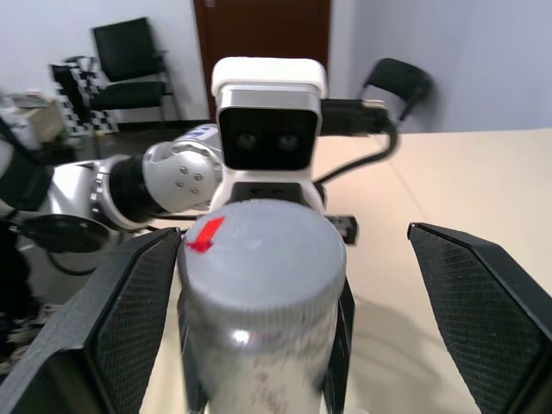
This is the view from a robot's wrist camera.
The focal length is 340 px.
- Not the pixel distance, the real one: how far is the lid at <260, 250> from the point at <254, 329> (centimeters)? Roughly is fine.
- 2 centimeters
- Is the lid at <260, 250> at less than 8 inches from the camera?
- yes
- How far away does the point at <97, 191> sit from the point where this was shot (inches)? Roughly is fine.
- 10 inches
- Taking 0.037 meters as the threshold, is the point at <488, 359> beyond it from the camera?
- yes
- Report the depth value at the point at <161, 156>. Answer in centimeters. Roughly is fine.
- 24 centimeters
